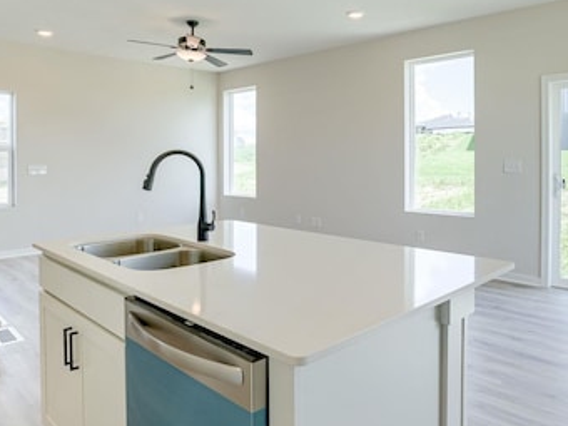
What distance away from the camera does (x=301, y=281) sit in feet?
4.93

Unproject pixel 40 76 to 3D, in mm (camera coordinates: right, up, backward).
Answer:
(-3010, 1737, -6261)

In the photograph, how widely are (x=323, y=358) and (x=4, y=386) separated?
8.22 ft

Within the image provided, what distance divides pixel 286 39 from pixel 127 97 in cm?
260

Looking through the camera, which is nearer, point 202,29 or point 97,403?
point 97,403

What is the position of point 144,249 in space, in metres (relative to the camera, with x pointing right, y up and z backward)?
(-0.65, -0.16, -2.39)

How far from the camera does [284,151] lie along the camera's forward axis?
694 cm

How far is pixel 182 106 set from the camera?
298 inches

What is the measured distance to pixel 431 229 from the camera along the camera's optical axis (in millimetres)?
5247

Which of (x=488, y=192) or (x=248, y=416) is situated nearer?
(x=248, y=416)

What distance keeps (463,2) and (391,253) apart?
3.34m

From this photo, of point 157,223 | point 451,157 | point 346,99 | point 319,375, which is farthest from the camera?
point 157,223

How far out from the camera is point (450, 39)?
4.88 m

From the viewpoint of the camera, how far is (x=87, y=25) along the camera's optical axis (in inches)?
204

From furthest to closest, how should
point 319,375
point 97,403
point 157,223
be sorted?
1. point 157,223
2. point 97,403
3. point 319,375

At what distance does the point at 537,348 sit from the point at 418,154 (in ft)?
9.43

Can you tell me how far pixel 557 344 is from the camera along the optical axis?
309cm

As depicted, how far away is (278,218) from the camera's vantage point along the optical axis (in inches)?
281

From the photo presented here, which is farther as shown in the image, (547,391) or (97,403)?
(547,391)

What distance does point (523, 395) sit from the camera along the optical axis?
2499 mm

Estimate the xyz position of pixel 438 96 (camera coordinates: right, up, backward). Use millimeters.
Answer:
(1738, 1313, -5208)

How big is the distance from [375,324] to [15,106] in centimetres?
628

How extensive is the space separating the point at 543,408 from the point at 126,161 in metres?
6.12
